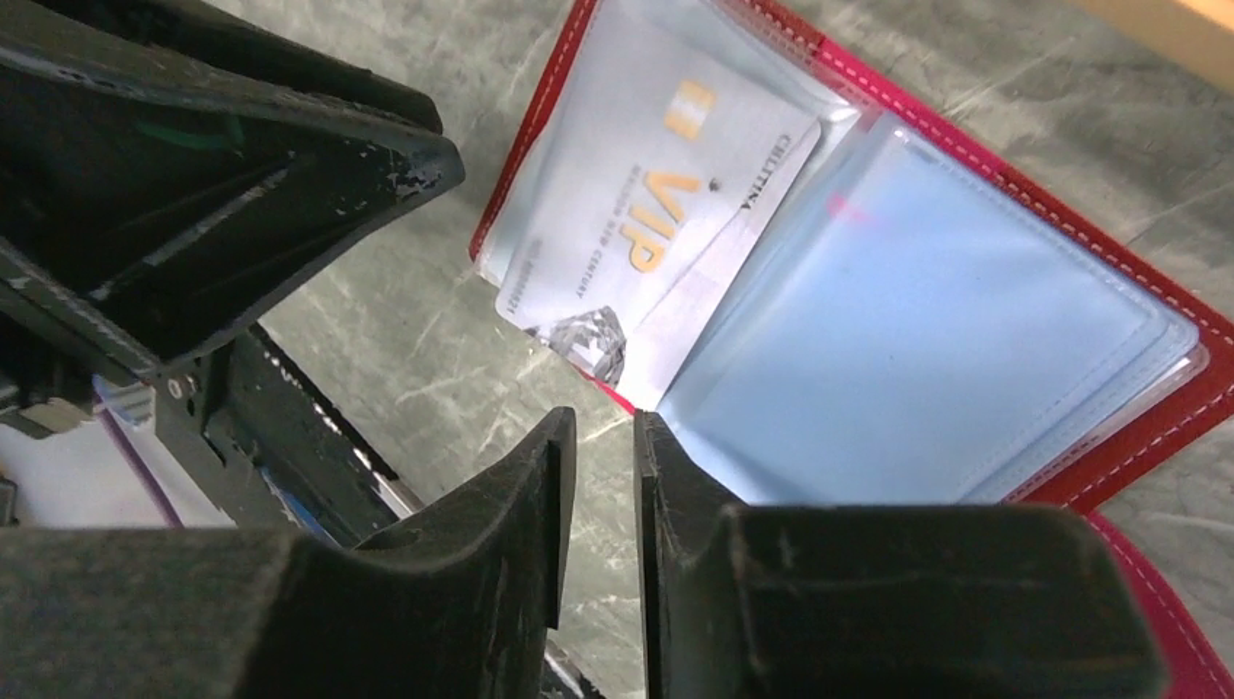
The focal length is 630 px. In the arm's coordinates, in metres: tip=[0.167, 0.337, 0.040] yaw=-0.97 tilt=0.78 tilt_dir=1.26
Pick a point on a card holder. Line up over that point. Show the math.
Card holder: pixel (1047, 377)
Going straight down, the gripper lands at: (653, 396)
Gap right in the image ≈ 0.086 m
Gap up in the image ≈ 0.021 m
Image right, in the arm's axes = (cos(yaw), sin(yaw)) = (cos(-0.97), sin(-0.97)) = (0.565, -0.825)
Image up, in the arm's axes = (-sin(yaw), cos(yaw)) = (0.825, 0.565)
Move = gap right × image right + gap up × image up = 0.086 × (0.565, -0.825) + 0.021 × (0.825, 0.565) = (0.066, -0.059) m
Target = tip + move = (0.167, 0.337) + (0.066, -0.059) = (0.233, 0.278) m
Length of the move = √(0.066² + (-0.059)²) = 0.089 m
Lined up before the move (within 0.02 m)? 0.089 ≥ 0.02, so no
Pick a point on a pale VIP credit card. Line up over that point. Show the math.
Pale VIP credit card: pixel (678, 149)
Going straight down, the gripper lands at: (653, 396)
Gap right in the image ≈ 0.009 m
Gap up in the image ≈ 0.063 m
Image right, in the arm's axes = (cos(yaw), sin(yaw)) = (cos(-0.97), sin(-0.97)) = (0.565, -0.825)
Image up, in the arm's axes = (-sin(yaw), cos(yaw)) = (0.825, 0.565)
Move = gap right × image right + gap up × image up = 0.009 × (0.565, -0.825) + 0.063 × (0.825, 0.565) = (0.057, 0.028) m
Target = tip + move = (0.167, 0.337) + (0.057, 0.028) = (0.224, 0.365) m
Length of the move = √(0.057² + 0.028²) = 0.064 m
Lined up before the move (within 0.02 m)? 0.064 ≥ 0.02, so no
